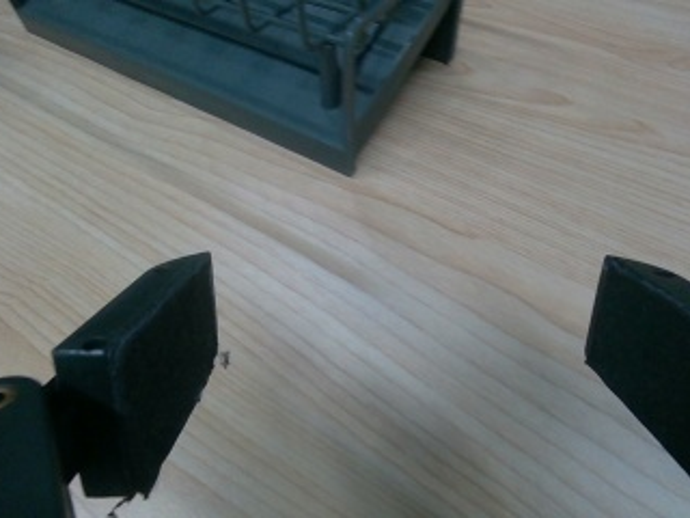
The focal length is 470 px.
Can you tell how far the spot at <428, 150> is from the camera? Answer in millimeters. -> Roughly 201 millimeters from the viewpoint.
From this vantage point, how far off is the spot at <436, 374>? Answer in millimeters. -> That's 144 millimeters.
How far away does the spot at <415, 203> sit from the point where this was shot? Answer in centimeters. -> Maybe 18.4 centimeters.
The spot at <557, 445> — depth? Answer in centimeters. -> Maybe 13.1 centimeters.
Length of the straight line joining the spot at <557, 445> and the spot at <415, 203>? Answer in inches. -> Roughly 3.8 inches.
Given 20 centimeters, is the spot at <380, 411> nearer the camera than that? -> yes
